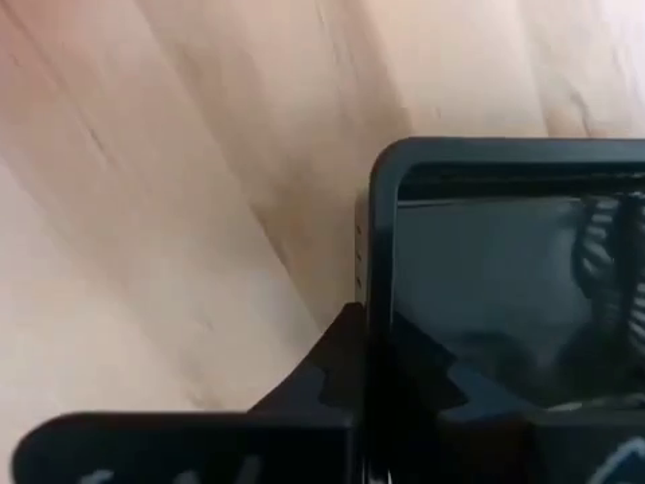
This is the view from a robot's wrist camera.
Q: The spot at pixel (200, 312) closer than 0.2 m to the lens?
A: Yep.
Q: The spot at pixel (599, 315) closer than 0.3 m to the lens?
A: Yep.
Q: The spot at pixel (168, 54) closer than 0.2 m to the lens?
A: Yep.
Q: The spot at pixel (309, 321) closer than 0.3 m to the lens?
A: Yep.
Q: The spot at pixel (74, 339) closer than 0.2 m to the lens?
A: Yep.
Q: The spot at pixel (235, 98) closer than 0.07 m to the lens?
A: Nope.
